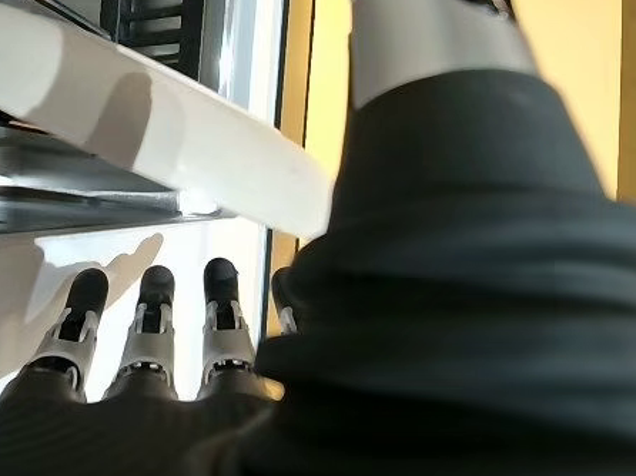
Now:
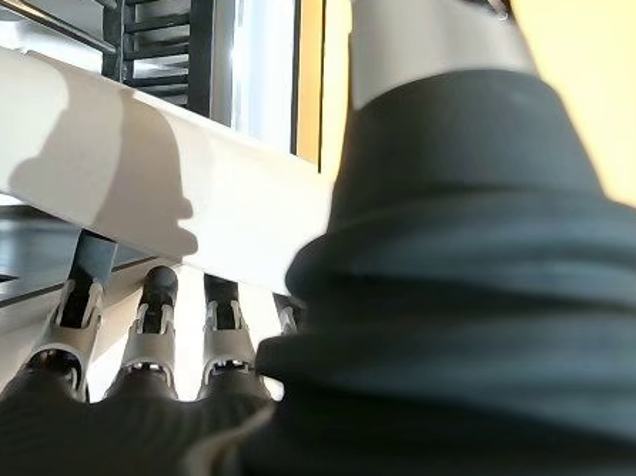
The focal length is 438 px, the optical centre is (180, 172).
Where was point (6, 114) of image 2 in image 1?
[10, 57]
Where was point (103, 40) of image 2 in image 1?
[100, 27]
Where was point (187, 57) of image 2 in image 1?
[178, 47]
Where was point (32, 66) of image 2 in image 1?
[36, 19]
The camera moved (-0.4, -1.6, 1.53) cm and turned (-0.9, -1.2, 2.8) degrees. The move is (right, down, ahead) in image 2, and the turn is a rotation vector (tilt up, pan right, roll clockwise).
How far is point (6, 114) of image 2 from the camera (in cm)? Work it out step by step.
In image 1: (10, 57)
Lens distortion: small
Corrected for the turn = (10, 57) rotated by (0.9, 1.2, -2.8) degrees = (14, 59)
Parallax in y = 59 - 114 = -55 px
Pixels from centre = 59 - 172 = -113 px
Depth = (focal length × move down - pixels from centre × move ahead) / parallax = (438 × (-1.6) - (-113) × 1.53) / (-55) = (-700.8 - (-172.89)) / (-55) = -527.91 / (-55) = 9.6 cm
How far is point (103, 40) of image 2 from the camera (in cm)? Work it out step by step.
In image 1: (100, 27)
Lens distortion: small
Corrected for the turn = (100, 27) rotated by (0.9, 1.2, -2.8) degrees = (102, 24)
Parallax in y = 24 - 40 = -16 px
Pixels from centre = 24 - 172 = -148 px
Depth = (focal length × move down - pixels from centre × move ahead) / parallax = (438 × (-1.6) - (-148) × 1.53) / (-16) = (-700.8 - (-226.44)) / (-16) = -474.36 / (-16) = 29.6 cm
